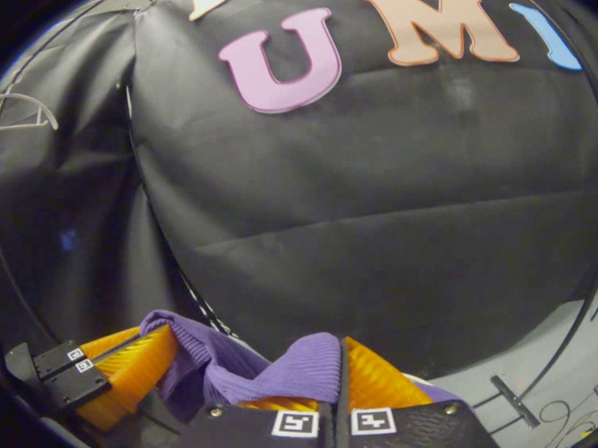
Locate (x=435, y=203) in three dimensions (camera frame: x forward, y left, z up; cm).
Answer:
(44.4, -26.5, 4.9)

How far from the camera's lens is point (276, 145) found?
0.512 meters

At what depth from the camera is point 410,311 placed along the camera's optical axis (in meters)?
0.533

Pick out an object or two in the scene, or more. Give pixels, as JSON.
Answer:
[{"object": "grey floor", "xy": [576, 379]}]

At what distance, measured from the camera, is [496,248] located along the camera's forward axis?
431 mm

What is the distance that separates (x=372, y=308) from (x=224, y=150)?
543mm

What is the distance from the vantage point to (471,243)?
44.2cm

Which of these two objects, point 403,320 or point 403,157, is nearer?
point 403,157

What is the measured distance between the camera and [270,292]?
0.590 metres

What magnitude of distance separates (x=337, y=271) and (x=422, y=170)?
11.70 inches

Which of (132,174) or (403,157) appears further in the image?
(132,174)

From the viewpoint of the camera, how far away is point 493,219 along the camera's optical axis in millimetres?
415

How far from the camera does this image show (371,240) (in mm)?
497

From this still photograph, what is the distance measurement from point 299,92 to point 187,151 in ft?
0.982

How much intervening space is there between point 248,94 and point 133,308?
2.202 feet

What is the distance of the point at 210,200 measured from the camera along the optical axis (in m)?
0.581

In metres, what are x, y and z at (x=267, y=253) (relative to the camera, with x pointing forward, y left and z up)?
(0.565, 0.072, -0.074)

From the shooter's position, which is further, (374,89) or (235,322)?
(235,322)
